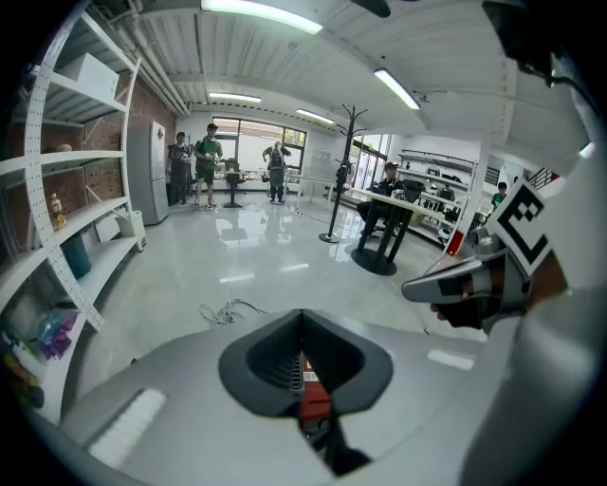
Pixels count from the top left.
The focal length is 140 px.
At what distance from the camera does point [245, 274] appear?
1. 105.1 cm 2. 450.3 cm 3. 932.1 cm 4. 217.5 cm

1

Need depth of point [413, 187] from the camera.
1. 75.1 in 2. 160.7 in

1

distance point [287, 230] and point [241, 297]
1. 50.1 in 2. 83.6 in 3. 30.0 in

1

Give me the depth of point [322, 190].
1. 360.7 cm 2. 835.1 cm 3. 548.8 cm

3

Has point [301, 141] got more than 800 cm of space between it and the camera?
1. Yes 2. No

2

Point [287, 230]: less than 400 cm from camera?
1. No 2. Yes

2

